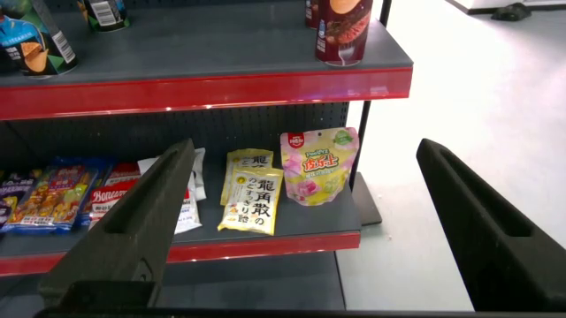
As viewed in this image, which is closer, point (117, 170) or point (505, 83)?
point (117, 170)

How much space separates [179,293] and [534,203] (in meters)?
1.781

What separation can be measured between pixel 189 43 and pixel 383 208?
4.360 ft

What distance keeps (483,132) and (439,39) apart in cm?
132.6

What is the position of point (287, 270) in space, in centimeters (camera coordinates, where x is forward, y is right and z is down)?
(108.1, 2.4, 41.3)

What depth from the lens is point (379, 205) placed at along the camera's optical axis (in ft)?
5.025

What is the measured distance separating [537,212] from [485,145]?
50.5cm

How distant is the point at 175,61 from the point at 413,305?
1259 millimetres

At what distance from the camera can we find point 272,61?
0.399 meters

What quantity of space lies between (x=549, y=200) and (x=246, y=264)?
1.627m

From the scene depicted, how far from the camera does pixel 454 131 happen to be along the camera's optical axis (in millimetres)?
1955

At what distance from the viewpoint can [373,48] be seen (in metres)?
0.428

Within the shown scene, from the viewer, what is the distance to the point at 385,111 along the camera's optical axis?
2094mm

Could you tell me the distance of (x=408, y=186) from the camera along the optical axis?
1618mm

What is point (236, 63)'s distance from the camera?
1.299 feet

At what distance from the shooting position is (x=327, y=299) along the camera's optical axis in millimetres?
1012

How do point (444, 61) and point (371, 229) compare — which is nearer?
point (371, 229)

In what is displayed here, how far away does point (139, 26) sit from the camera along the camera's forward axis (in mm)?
522

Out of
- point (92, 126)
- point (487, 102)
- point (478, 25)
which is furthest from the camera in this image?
point (478, 25)

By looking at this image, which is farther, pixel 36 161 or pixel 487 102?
pixel 487 102

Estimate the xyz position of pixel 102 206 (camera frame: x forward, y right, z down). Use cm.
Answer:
(72.0, -43.7, 11.7)

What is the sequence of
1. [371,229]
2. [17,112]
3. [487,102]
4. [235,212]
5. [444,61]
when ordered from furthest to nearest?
1. [444,61]
2. [487,102]
3. [371,229]
4. [235,212]
5. [17,112]

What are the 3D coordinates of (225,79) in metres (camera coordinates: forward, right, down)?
(0.378, -0.071, -0.101)
